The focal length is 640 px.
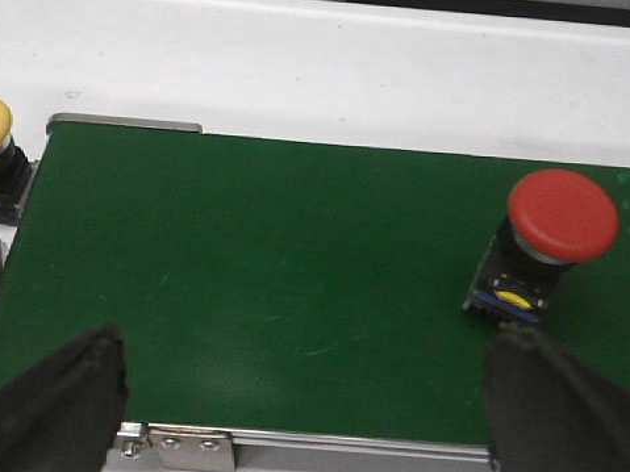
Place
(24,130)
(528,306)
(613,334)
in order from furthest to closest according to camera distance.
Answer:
(24,130)
(613,334)
(528,306)

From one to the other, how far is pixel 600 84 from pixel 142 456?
0.386 m

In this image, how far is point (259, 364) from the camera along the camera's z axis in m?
0.272

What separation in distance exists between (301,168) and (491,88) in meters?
0.197

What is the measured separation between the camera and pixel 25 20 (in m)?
0.456

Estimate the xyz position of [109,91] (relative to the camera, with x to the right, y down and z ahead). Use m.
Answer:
(-0.137, -0.097, 0.429)

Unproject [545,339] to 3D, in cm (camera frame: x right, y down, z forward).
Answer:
(3.5, 1.6, 9.8)

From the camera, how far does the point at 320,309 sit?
286mm

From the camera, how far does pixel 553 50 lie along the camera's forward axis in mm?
476

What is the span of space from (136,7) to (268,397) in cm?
33.1

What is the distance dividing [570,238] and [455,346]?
71 mm

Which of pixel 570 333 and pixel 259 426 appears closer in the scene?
pixel 259 426

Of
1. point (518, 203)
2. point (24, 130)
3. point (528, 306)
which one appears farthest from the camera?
point (24, 130)

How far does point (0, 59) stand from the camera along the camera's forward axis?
0.436 metres

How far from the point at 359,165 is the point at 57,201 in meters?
0.148

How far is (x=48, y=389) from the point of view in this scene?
0.278ft

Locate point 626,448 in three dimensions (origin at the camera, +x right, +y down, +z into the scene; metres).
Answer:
(0.036, 0.024, 0.075)

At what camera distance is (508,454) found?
10.8 cm

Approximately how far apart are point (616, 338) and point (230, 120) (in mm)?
262

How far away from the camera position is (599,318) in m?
0.292

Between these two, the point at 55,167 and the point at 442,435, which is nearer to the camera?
the point at 442,435

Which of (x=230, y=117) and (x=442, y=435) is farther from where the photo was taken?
(x=230, y=117)

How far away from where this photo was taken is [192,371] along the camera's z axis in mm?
269
